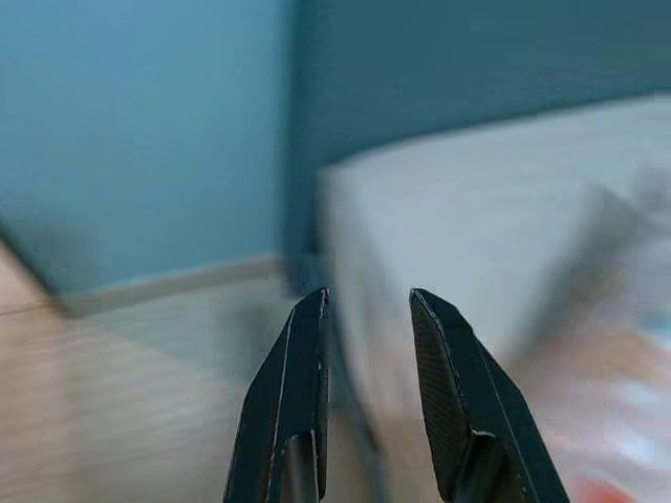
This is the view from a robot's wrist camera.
Q: Give me the range from the camera to the spot at pixel column 111, row 366. Measure in millimeters. Digits only.
A: 789
Q: What's the distance from my viewpoint to the spot at pixel column 188, row 302, in millimeters? Digits only.
A: 856
Q: I want to know how far the spot at pixel column 142, row 476 is from the camera. Measure in millimeters. Digits only.
A: 759
